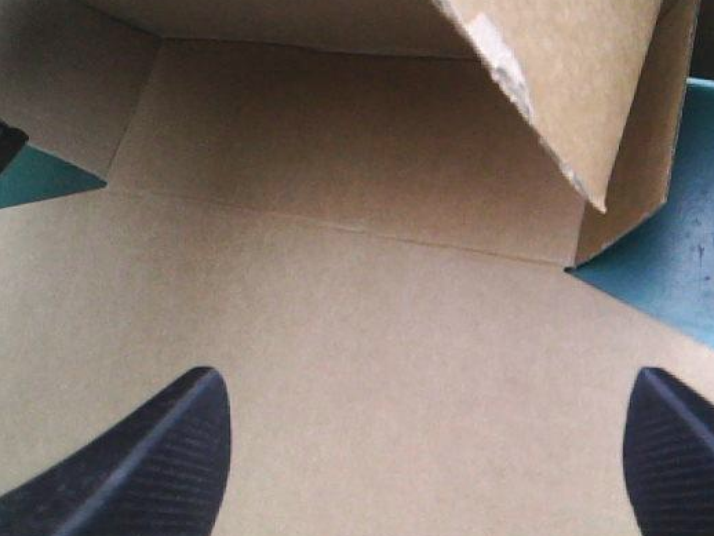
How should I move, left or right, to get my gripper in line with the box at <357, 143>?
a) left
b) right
a
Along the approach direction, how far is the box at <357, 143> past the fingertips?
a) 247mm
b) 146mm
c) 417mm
a
